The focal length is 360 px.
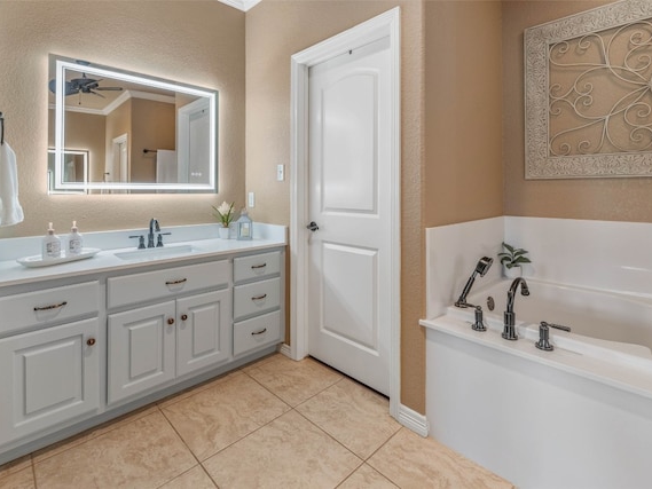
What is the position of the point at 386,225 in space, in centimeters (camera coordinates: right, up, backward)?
(34, 11, -201)

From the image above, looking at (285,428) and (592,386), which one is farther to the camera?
(285,428)

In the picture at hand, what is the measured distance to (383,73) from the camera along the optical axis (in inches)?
76.7

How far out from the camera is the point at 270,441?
1732 millimetres

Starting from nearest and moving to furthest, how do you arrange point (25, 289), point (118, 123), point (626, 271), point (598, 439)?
point (598, 439) → point (25, 289) → point (626, 271) → point (118, 123)

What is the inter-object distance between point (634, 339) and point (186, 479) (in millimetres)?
2237

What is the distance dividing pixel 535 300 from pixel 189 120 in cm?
260

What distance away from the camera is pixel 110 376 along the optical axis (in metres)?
1.81

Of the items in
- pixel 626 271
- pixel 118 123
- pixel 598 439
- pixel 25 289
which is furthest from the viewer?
pixel 118 123

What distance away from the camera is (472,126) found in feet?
6.74

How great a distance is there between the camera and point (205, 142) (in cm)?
271

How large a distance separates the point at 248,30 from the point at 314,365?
2561mm

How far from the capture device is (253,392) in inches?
84.9

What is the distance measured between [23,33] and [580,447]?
3190mm

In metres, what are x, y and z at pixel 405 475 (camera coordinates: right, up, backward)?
(0.33, -0.97, -1.51)

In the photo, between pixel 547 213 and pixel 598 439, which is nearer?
pixel 598 439

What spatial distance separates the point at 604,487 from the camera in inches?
48.2

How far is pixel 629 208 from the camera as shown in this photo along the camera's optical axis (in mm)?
1929

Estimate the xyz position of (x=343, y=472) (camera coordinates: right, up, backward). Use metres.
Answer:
(0.07, -0.96, -1.53)

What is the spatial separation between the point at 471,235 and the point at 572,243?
67 centimetres

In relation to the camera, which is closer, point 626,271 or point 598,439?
point 598,439

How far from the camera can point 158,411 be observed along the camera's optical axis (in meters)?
1.98

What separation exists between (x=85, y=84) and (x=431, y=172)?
2068 millimetres
